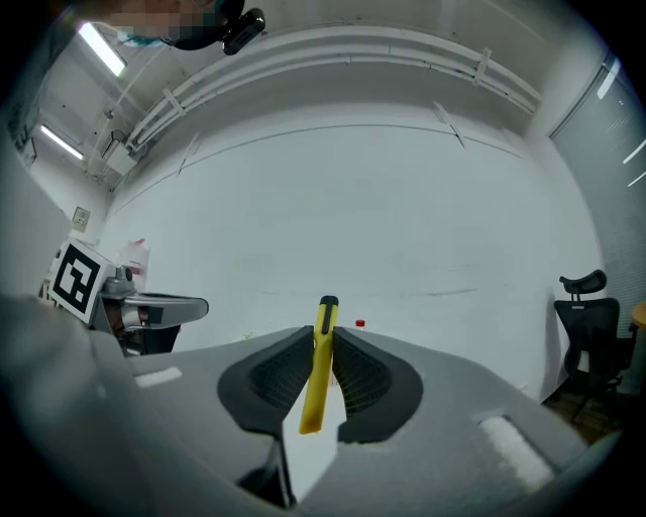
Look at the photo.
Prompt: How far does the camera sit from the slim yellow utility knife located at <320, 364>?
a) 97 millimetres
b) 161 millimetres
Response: a)

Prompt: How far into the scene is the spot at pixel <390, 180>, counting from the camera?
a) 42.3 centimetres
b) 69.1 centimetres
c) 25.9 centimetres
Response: b)

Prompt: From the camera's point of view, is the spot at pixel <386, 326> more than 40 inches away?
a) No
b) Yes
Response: a)

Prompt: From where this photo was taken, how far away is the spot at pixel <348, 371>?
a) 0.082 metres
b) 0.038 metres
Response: a)

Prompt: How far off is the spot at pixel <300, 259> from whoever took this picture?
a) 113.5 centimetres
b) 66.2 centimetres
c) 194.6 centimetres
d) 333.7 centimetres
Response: b)

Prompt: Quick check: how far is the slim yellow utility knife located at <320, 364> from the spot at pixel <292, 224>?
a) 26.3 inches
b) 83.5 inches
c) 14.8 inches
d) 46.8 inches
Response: a)

